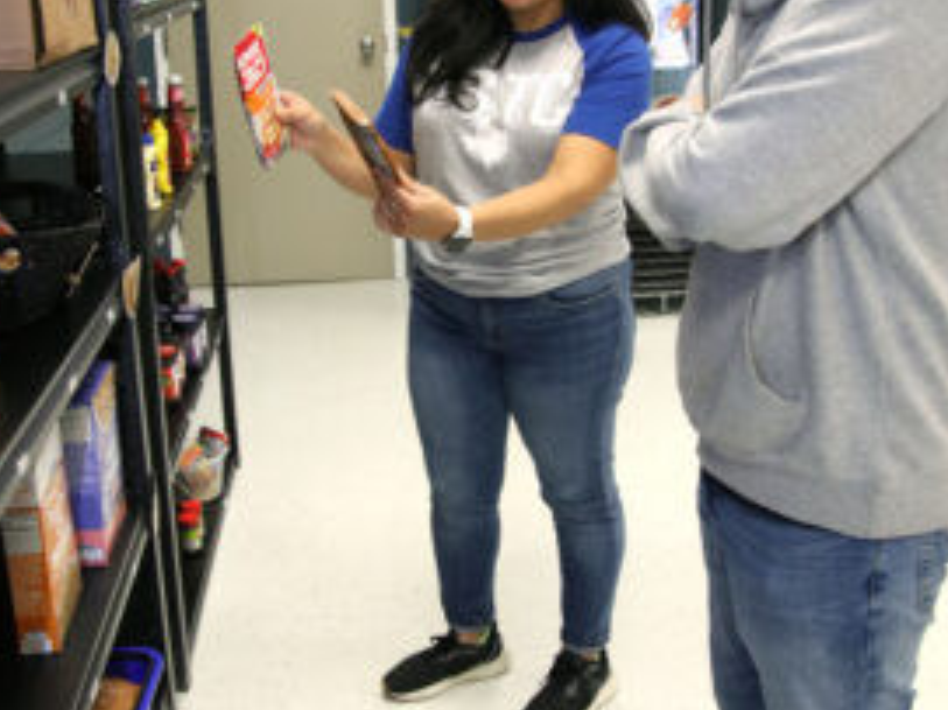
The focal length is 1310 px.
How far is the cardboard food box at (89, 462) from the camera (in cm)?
214.3
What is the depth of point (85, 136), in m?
2.643
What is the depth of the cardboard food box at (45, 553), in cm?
188.3
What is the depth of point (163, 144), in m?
2.952
